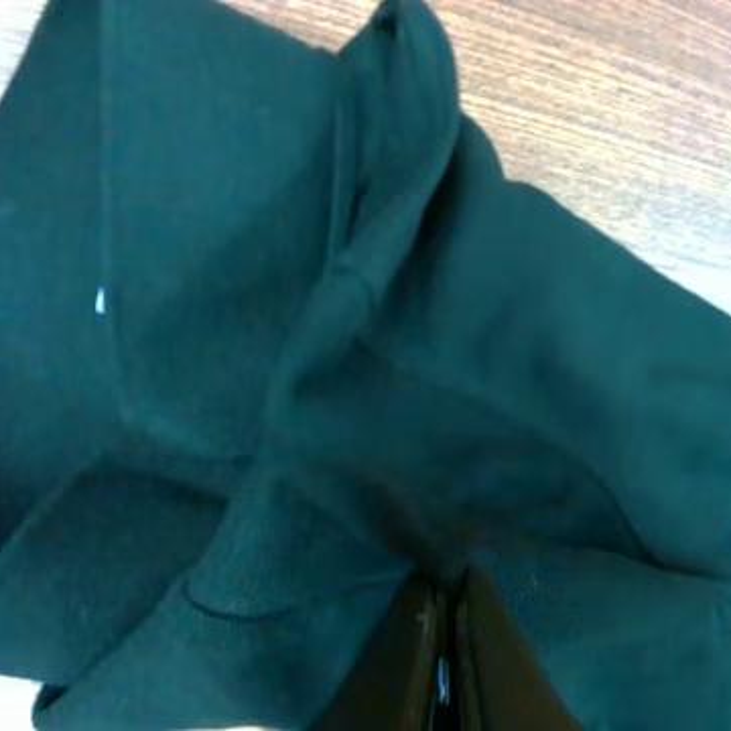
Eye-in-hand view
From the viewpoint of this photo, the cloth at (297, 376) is eight inches away.
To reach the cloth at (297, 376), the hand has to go left.
